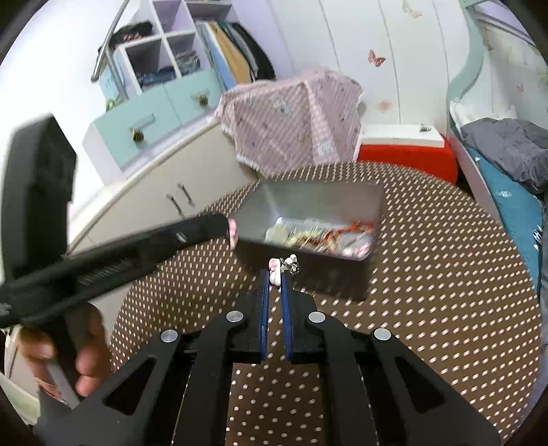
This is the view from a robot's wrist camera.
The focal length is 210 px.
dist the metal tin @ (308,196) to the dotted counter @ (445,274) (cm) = 18
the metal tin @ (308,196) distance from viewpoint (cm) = 24
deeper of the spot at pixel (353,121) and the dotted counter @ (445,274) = spot at pixel (353,121)
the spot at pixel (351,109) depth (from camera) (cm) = 107
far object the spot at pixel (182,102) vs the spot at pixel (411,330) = spot at pixel (182,102)
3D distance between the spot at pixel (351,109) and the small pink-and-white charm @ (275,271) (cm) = 126
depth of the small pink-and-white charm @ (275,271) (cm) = 13
